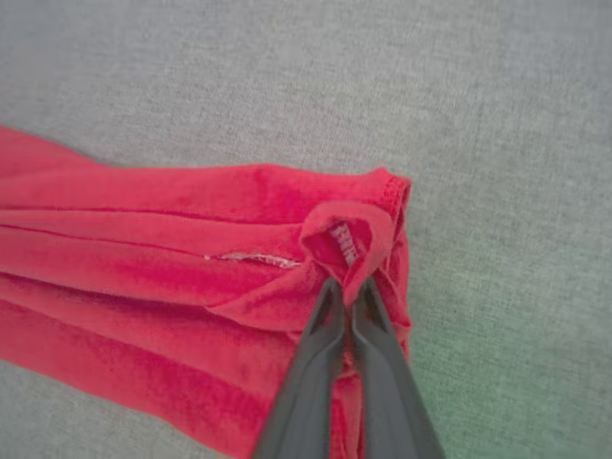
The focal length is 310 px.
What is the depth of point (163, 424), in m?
0.130
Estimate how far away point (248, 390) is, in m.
0.120
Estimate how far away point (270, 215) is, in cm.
13.1
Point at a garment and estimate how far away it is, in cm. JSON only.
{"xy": [124, 255], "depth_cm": 13.4}
